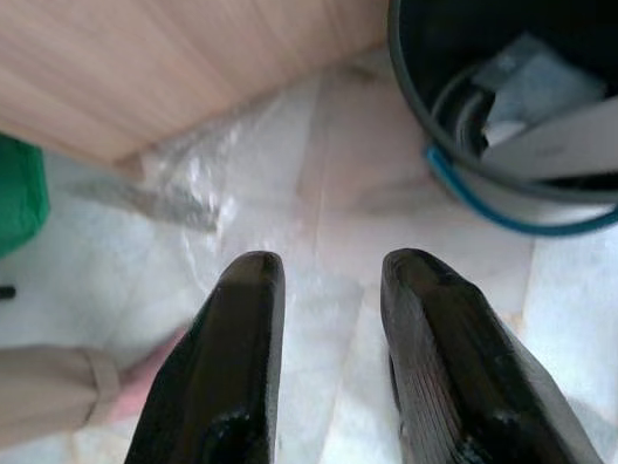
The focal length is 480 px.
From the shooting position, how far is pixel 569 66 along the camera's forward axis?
585 mm

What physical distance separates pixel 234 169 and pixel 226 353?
2.158 ft

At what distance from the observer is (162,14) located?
0.419 m

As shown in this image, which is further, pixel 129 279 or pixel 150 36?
pixel 129 279

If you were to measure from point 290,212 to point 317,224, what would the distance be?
0.043 m

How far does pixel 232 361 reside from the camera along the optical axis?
2.42 inches

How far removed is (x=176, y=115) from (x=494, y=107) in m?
0.402

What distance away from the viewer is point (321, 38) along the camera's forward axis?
21.19 inches

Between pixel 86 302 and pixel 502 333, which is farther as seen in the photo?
pixel 86 302

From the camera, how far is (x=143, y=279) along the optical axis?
2.439 feet

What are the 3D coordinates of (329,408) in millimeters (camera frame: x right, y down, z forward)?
(27, 234, 634)

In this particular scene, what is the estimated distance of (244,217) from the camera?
695 mm

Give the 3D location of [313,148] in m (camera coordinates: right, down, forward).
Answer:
(0.006, -0.119, 0.682)

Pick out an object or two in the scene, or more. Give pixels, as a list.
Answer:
- crumpled clear plastic sheet (173, 181)

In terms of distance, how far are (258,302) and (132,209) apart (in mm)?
742

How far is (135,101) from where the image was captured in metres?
0.533

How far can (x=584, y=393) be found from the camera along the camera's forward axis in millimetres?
565

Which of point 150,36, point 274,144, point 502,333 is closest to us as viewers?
point 502,333
